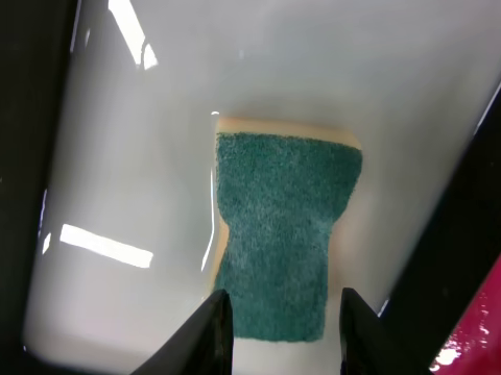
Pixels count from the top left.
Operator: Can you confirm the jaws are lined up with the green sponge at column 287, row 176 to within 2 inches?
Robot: yes
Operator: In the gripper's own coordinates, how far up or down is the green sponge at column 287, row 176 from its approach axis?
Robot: up: 0.8 inches
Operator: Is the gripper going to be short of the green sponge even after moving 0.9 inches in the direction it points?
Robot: yes
